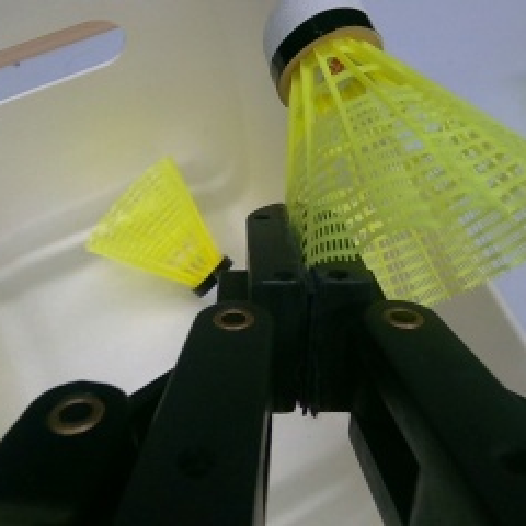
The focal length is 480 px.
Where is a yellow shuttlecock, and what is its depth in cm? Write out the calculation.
Location: (152, 235)
Edges: (121, 196), (210, 286)
Size in the image = √((210 - 121)² + (286 - 196)²) = 127 px
Actual size ≈ 6.4 cm
Depth = focal length × actual size / size in the image = 480 × 6.4 / 127 = 24.2 cm
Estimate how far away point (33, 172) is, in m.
0.24
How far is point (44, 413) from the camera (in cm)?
6.1
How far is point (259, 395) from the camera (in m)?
0.06
